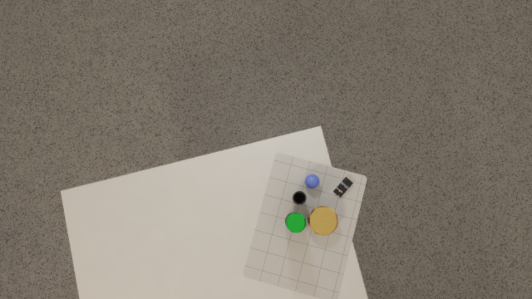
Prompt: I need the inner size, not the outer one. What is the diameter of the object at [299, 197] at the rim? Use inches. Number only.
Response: 1.3

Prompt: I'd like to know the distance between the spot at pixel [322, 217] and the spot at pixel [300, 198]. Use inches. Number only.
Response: 3.4

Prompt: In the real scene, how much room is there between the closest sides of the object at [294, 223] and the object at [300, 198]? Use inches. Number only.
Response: 0.9

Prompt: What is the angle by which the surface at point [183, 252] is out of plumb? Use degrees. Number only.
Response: 90

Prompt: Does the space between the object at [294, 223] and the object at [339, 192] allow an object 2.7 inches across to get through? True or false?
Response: true

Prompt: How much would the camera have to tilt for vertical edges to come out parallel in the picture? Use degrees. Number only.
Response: 82

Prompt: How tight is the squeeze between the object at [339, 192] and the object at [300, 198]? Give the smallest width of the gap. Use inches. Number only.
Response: 3.4

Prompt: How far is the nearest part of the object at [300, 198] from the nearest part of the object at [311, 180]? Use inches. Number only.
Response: 0.9

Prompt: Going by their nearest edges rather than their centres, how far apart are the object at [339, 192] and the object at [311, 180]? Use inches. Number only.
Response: 1.9

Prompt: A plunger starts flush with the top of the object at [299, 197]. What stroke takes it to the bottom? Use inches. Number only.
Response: 2.6

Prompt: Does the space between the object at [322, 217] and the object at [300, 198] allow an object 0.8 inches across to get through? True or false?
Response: true

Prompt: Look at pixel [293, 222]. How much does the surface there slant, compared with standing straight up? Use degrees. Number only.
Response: 89

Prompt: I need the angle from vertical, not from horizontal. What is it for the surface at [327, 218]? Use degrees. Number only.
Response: 90

